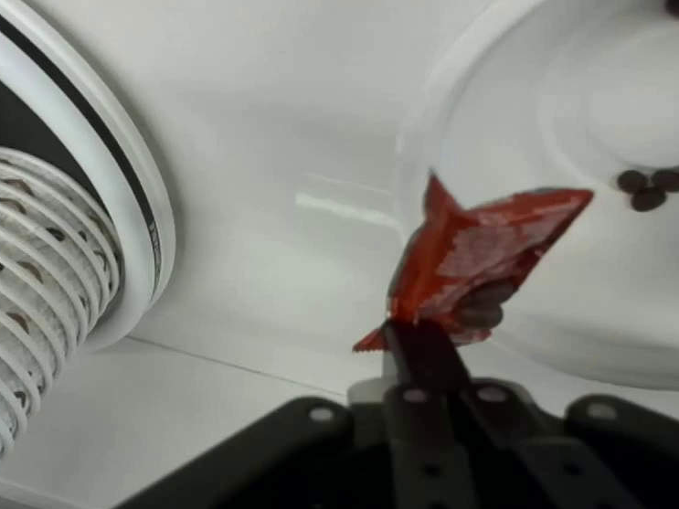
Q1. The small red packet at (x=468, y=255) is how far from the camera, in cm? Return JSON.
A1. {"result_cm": 14.9}

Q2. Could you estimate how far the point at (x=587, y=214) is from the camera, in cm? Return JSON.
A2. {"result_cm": 25.8}

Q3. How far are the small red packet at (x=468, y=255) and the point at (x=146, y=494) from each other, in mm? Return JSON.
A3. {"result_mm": 85}

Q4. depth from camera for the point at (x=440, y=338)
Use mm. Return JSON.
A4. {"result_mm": 157}

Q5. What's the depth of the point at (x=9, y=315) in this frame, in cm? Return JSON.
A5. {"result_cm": 23.8}

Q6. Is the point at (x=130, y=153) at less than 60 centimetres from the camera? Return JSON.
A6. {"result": true}

